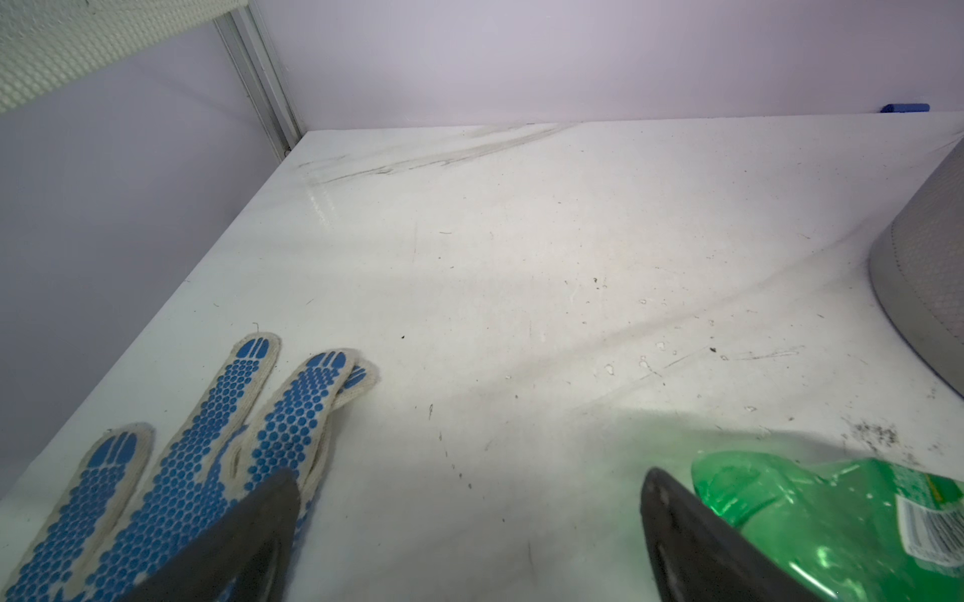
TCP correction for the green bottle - Right: 121 mm, then down: 20 mm
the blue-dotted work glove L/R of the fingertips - Left
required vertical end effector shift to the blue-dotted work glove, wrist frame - Down: 65 mm
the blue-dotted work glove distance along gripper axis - 24 mm
